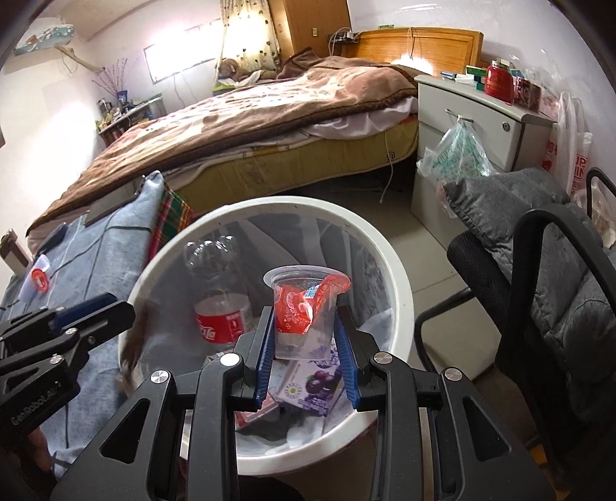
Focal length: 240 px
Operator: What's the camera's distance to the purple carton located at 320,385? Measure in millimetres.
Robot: 180 mm
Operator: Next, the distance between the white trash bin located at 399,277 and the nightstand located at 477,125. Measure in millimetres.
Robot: 569 mm
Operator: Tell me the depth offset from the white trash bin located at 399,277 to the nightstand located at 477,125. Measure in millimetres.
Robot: 253 mm
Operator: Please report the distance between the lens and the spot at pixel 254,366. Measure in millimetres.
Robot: 75 mm
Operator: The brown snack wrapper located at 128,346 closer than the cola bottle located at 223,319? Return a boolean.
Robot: True
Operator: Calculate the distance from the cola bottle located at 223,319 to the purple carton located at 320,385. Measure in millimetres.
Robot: 106 mm
